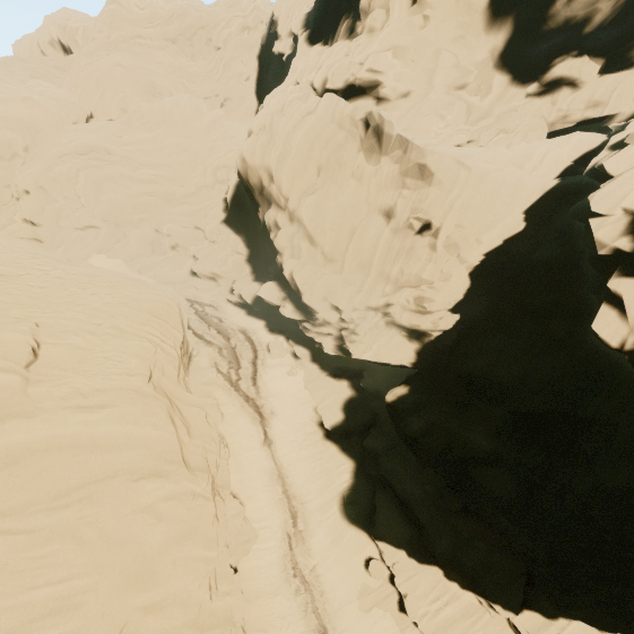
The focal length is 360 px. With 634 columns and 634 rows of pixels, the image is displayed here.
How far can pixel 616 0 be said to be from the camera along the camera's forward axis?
20.9 metres

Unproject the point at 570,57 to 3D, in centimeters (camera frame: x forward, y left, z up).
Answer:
(2388, -1664, 1710)

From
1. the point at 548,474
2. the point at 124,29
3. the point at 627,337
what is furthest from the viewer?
the point at 124,29

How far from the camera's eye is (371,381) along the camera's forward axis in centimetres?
2737

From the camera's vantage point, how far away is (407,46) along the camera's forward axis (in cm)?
2131

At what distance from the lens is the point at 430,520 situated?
20511 mm

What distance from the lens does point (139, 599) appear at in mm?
10272

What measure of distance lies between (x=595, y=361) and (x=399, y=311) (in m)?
9.53

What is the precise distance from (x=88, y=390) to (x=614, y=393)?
18.9 meters

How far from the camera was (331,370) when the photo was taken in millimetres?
29019

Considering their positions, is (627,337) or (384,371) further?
(384,371)

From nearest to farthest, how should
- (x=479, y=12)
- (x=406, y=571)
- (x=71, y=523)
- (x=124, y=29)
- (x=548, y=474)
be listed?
(x=71, y=523)
(x=548, y=474)
(x=406, y=571)
(x=479, y=12)
(x=124, y=29)

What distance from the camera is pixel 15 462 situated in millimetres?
10276

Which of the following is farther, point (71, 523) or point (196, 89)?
point (196, 89)

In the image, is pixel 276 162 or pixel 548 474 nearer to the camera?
pixel 548 474

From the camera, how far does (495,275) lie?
62.4 feet

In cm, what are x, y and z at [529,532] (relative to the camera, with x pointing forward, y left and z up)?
(1486, -868, -881)

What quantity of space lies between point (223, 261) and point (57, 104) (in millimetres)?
23894

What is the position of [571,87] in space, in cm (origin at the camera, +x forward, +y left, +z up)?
(2461, -1722, 1555)

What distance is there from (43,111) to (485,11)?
125 ft

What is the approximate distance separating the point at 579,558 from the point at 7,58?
6838cm

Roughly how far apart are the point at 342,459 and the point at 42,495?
56.9ft

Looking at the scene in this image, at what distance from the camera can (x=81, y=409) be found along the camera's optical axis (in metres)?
11.8
